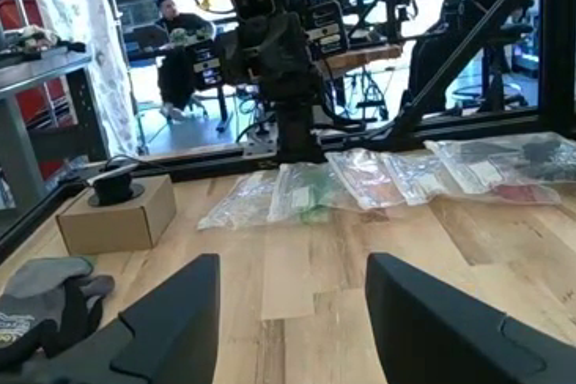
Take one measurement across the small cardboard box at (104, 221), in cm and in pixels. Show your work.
Real size ≈ 13.2 cm
Opposite edges: (61, 230), (175, 207)
Size in the image = sqrt((175 - 61)^2 + (230 - 207)^2) = 116 px
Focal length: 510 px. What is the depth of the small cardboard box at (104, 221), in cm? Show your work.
Depth = focal length * real size / size in the image = 510 * 13.2 / 116 = 58.0 cm
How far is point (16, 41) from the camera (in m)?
1.61
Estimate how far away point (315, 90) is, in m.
0.70
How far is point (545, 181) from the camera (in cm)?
51.6
